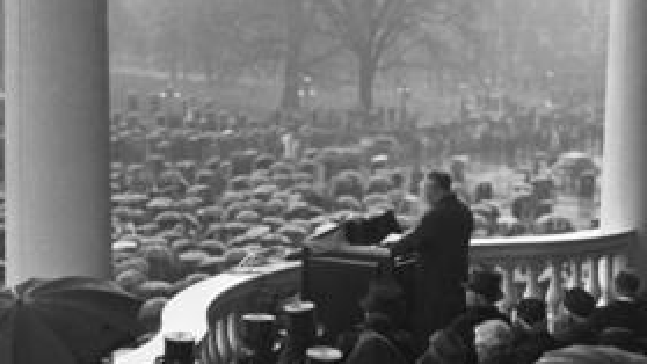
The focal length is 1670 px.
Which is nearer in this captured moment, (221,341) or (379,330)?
(379,330)

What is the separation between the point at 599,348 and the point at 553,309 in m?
15.0

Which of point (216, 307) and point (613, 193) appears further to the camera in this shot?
point (613, 193)

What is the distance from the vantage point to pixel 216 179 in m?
75.4

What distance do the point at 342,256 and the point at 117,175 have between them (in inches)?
2192

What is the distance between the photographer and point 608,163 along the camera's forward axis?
25.5m

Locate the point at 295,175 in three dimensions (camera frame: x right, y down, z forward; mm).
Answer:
(-1308, -322, 79113)

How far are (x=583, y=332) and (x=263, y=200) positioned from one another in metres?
61.0

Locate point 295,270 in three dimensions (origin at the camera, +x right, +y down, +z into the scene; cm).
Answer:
(-34, 107, 2032)

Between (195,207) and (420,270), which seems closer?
(420,270)

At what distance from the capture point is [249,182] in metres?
77.5

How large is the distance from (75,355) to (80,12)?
187 inches

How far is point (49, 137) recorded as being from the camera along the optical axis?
1285 centimetres

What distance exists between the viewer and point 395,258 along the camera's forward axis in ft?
59.5

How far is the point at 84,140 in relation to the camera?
12898 millimetres

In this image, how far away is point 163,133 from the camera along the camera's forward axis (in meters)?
76.6

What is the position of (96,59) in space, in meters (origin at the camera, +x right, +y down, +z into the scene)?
(-1.73, -0.93, 12.85)

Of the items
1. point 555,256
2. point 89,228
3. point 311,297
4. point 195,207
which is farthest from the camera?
point 195,207

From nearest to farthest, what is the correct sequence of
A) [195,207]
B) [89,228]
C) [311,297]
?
1. [89,228]
2. [311,297]
3. [195,207]

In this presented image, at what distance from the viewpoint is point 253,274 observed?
1945 centimetres

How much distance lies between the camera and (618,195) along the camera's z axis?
83.8 ft

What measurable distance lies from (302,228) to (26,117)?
50071 millimetres

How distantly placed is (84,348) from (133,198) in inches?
2375
